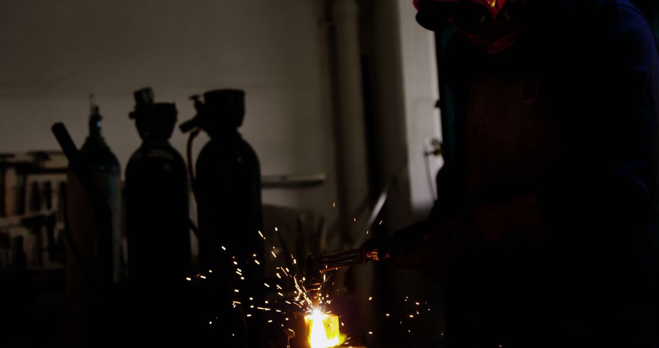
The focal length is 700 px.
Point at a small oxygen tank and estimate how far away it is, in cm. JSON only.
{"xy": [156, 198], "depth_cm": 270.1}
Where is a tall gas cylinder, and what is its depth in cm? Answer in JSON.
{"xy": [90, 238], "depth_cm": 265.4}
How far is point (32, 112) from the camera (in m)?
3.186
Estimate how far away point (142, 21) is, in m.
3.378
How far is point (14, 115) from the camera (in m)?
3.166
